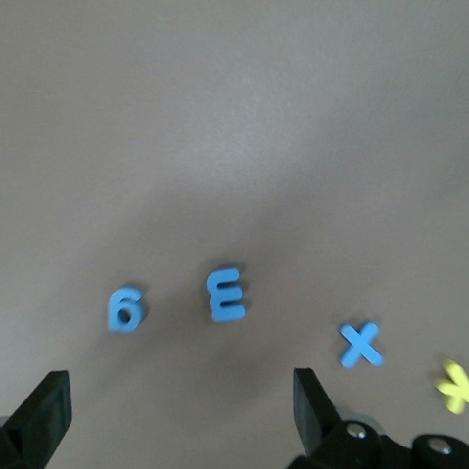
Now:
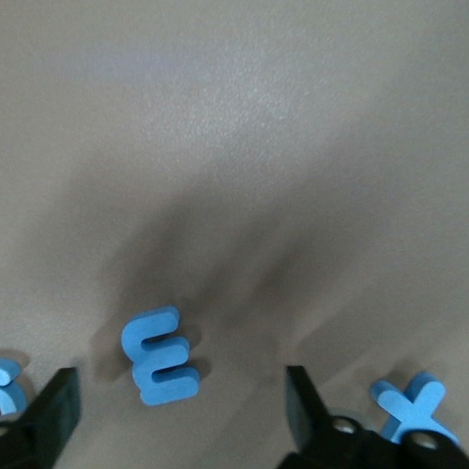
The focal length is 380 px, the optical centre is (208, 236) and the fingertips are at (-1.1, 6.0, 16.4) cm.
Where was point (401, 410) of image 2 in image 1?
[353, 337]
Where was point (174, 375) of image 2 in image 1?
[233, 305]
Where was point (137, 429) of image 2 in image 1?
[207, 335]
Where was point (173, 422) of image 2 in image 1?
[228, 332]
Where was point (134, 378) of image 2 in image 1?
[210, 304]
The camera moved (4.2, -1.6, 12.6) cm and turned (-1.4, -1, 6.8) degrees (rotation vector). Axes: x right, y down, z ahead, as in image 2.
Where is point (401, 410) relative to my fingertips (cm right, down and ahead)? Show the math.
Same point in image 1: (353, 337)
Lens distortion: small
Without the rotation = (353, 337) rotated by (1.4, 1, -6.8) degrees = (370, 310)
Shift in y = 310 - 410 = -100 px
Pixels from centre = 310 - 236 = 74 px
Depth = (focal length * move down - pixels from centre * move ahead) / shift = (380 * (-1.6) - 74 * 12.6) / (-100) = (-608 - 932.4) / (-100) = -1540.4 / (-100) = 15.4 cm
Right of the camera: about 8.0 cm
Down from the camera: about 7.2 cm
Offset = (right, down, depth) - fingertips = (8.0, 7.2, 15.4) - (-1.1, 6.0, 16.4) = (9.1, 1.2, -1.0) cm
If I closed now, would that point be between the fingertips? no
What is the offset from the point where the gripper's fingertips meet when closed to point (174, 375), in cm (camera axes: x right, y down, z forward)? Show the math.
Same point in image 1: (233, 305)
Lens distortion: small
Without the rotation = (233, 305) rotated by (1.4, 1, -6.8) degrees = (247, 292)
Shift in y = 292 - 375 = -83 px
Pixels from centre = 292 - 236 = 56 px
Depth = (focal length * move down - pixels from centre * move ahead) / shift = (380 * (-1.6) - 56 * 12.6) / (-83) = (-608 - 705.6) / (-83) = -1313.6 / (-83) = 15.8 cm
Right of the camera = (x - centre x) * depth / focal length = (174 - 208) * 15.8 / 380 = -1.4 cm
Down from the camera = (y - centre y) * depth / focal length = (375 - 236) * 15.8 / 380 = 5.8 cm
Offset = (right, down, depth) - fingertips = (-1.4, 5.8, 15.8) - (-1.1, 6.0, 16.4) = (-0.3, -0.2, -0.6) cm
If I closed now, would that point be between the fingertips? yes
